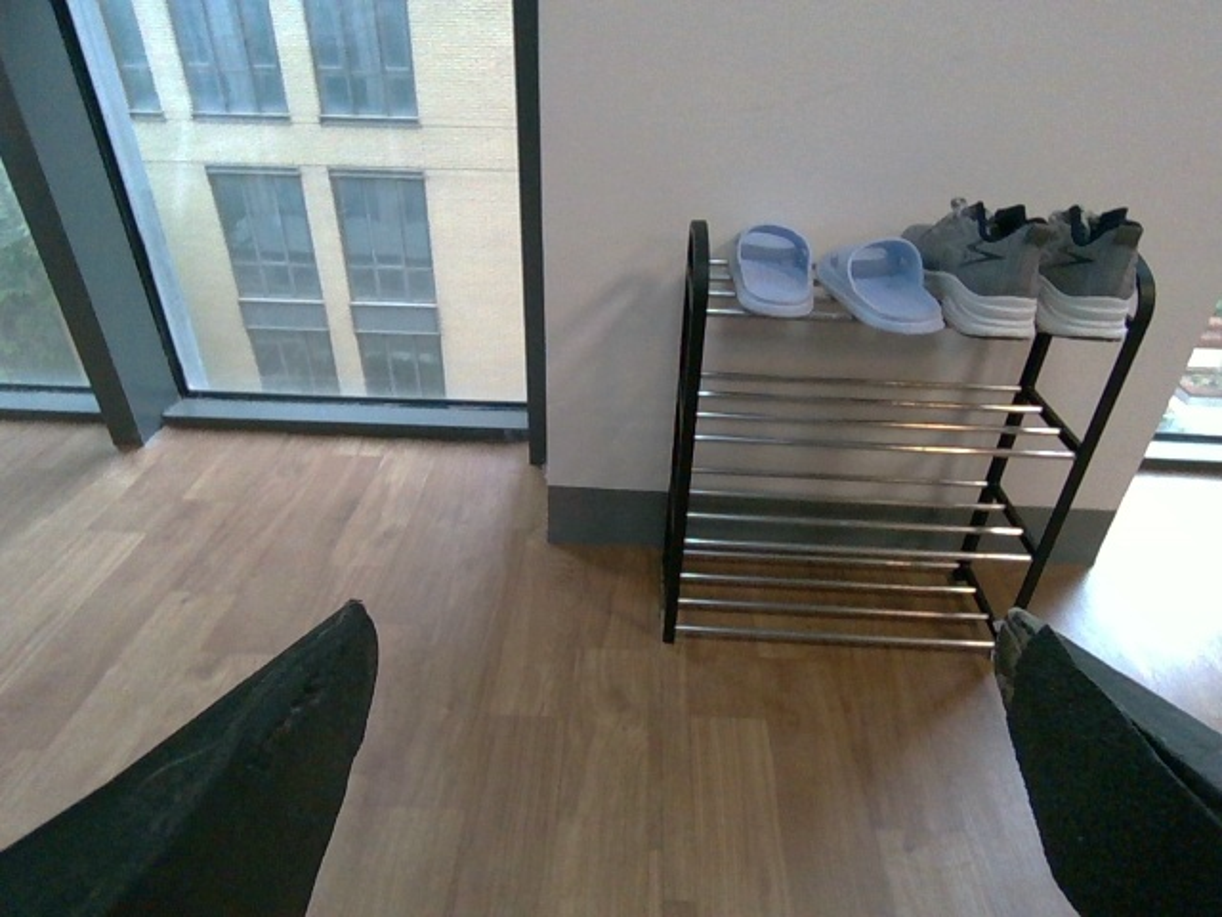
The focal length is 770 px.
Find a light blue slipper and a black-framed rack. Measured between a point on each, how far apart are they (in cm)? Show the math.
Light blue slipper: pixel (875, 277), depth ≈ 85.0 cm
Black-framed rack: pixel (927, 554), depth ≈ 117.0 cm
Gap in the image plane ≈ 39.5 cm
Depth gap = 117.0 − 85.0 = 32.0 cm
Total distance = √(gap in the image plane² + depth gap²) = √(39.5² + 32.0²) = 50.8 cm
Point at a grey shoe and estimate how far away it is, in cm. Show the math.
Pixel: (978, 253)
Opposite edges: (967, 332), (979, 203)
Span in pixels = √((979 − 967)² + (332 − 203)²) = 130 px
Actual span ≈ 14.7 cm
Distance = focal length × actual span ÷ span in pixels = 770 × 14.7 ÷ 130 = 87.1 cm
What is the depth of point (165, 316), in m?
1.543
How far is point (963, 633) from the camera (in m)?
1.119
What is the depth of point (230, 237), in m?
1.486
